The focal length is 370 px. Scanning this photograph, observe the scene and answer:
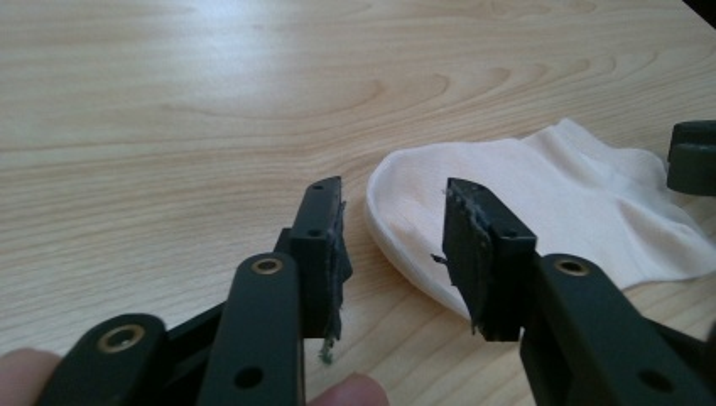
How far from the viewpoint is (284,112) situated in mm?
153

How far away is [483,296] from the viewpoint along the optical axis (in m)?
0.08

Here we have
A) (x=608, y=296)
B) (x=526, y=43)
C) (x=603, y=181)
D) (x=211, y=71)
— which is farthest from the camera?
(x=526, y=43)

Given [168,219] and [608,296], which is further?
[168,219]

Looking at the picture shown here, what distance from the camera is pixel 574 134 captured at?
0.20 metres

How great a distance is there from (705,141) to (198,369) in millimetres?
252

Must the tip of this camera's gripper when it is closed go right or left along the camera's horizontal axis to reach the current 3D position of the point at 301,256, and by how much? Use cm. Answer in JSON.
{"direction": "left", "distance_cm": 2.2}

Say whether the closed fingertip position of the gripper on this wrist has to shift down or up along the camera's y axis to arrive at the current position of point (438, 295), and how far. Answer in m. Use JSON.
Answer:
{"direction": "down", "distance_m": 0.025}

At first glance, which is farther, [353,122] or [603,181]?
[603,181]

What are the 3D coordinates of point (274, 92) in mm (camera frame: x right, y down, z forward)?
(-35, -47, 157)

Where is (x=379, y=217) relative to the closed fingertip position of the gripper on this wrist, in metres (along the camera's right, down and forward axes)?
(-0.003, -0.002, 0.008)

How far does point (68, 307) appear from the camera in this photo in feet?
0.32

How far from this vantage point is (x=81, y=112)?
126 millimetres

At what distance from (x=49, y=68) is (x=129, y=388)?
0.449ft

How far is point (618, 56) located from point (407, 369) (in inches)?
11.80

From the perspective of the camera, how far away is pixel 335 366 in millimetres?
109

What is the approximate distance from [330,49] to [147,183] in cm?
10.9

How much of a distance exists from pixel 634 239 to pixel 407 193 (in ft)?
0.40

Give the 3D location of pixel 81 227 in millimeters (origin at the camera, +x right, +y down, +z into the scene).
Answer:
(-81, 7, 108)

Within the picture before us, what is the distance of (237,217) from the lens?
0.406 ft

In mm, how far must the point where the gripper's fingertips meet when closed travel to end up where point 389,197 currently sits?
25

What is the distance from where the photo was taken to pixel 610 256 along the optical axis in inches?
6.50

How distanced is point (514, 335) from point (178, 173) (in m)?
0.11

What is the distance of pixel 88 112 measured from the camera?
127mm

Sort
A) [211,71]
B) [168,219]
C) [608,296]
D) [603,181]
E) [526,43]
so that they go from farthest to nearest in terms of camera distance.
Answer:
[526,43] > [603,181] > [211,71] > [168,219] > [608,296]

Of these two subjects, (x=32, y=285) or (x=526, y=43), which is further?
(x=526, y=43)

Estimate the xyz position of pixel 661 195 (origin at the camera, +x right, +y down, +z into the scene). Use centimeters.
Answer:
(17.0, -0.4, 20.2)
